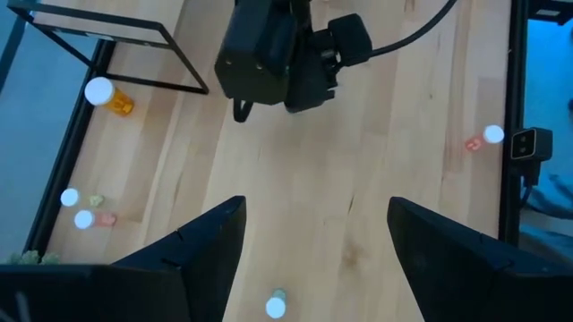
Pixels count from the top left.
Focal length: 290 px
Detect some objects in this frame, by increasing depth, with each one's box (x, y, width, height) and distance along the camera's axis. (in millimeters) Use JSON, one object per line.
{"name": "white bottle cap", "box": [266, 297, 20, 22], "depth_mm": 382}
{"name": "white bottle cap", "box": [74, 210, 21, 20], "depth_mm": 414}
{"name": "small vial with white cap", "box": [74, 210, 42, 20], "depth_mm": 414}
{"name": "white bottle cap", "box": [60, 188, 20, 19], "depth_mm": 422}
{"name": "white bottle cap", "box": [483, 125, 22, 19], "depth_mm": 423}
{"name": "small vial with white cap", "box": [466, 124, 39, 27], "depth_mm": 423}
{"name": "small vial with white cap", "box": [84, 77, 50, 39], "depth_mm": 453}
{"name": "white bottle cap", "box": [84, 77, 31, 29], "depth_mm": 453}
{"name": "black metal frame", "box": [498, 0, 31, 246], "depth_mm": 458}
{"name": "black metal frame", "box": [24, 40, 91, 213], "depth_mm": 466}
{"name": "small green object", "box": [90, 195, 15, 13], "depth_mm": 476}

